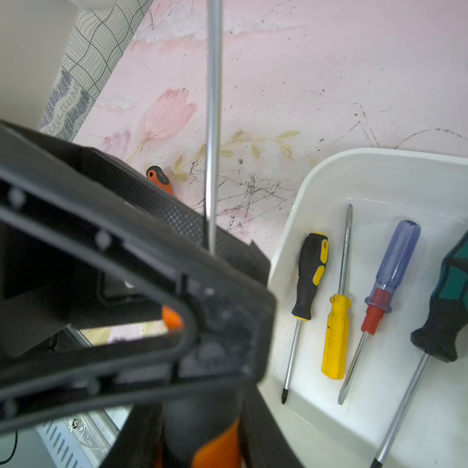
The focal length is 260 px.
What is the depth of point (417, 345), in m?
0.210
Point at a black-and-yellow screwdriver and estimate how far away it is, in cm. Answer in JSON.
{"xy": [314, 250], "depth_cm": 26.4}
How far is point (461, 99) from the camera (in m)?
0.275
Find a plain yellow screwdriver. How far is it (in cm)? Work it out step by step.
Location: (338, 322)
Endpoints: (332, 378), (350, 204)
Apparent span = √((350 - 332)² + (378 - 204)²) = 175 px
True span ≈ 16.2 cm
Depth = focal length · true span / apparent span = 260 · 16.2 / 175 = 24.1 cm
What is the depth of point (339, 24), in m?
0.380
